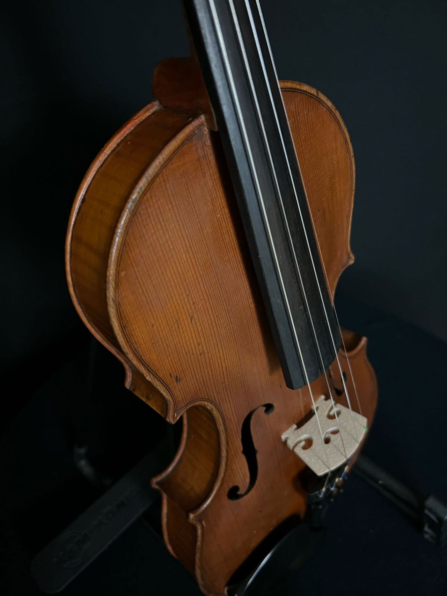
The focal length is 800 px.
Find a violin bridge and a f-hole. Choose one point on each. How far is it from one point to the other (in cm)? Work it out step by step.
Violin bridge: pixel (328, 437), depth ≈ 39.5 cm
F-hole: pixel (248, 452), depth ≈ 38.4 cm
Gap in the image plane ≈ 4.0 cm
Depth gap = 39.5 - 38.4 = 1.1 cm
Straight-line distance = √(gap in the image plane² + depth gap²) = √(4.0² + 1.1²) = 4.1 cm
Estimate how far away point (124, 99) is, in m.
0.477
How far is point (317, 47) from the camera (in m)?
0.517
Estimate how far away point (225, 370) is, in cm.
35.7
